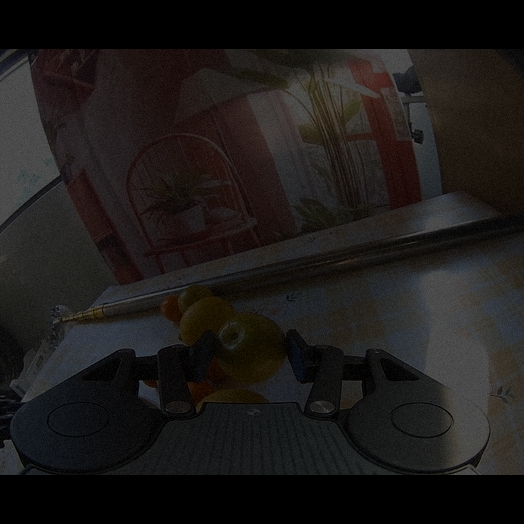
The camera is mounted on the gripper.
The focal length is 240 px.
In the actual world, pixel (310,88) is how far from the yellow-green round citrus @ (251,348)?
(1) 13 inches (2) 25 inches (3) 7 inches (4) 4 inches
2
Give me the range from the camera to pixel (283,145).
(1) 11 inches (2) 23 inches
2
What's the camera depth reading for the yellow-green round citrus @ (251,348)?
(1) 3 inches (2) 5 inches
2
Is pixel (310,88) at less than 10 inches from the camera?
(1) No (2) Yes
1
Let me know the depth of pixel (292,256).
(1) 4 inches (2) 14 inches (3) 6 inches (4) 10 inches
2
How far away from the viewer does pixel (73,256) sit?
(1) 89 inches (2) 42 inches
2
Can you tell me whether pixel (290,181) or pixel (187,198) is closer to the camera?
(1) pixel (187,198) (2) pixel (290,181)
2
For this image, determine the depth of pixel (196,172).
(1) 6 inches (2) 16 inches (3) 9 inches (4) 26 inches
4
